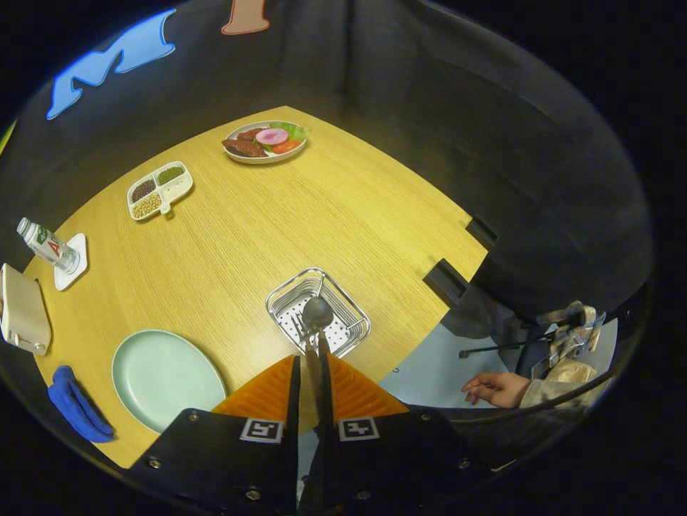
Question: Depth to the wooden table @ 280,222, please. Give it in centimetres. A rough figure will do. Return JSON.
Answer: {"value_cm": 40}

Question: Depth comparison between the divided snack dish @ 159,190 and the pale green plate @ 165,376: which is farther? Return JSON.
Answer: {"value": "divided snack dish"}

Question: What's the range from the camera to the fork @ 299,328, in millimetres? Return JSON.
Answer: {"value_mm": 296}

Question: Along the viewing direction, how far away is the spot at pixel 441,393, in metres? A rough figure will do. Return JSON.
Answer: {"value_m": 0.99}

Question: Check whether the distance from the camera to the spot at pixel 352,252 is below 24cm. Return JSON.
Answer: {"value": false}

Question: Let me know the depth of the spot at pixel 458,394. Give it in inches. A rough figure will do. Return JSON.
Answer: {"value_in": 39}

